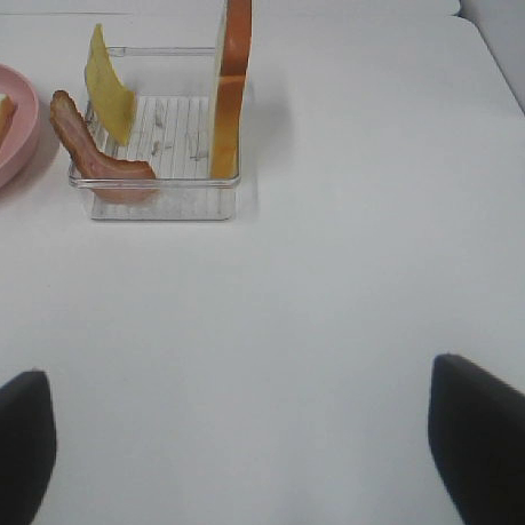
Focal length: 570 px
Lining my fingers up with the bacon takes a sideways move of 10.5 cm to the left.
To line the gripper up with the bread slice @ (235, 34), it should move 0.8 cm to the right and 7.2 cm up.
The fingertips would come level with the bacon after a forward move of 34.9 cm.
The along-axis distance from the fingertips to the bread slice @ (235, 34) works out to 33.4 cm.
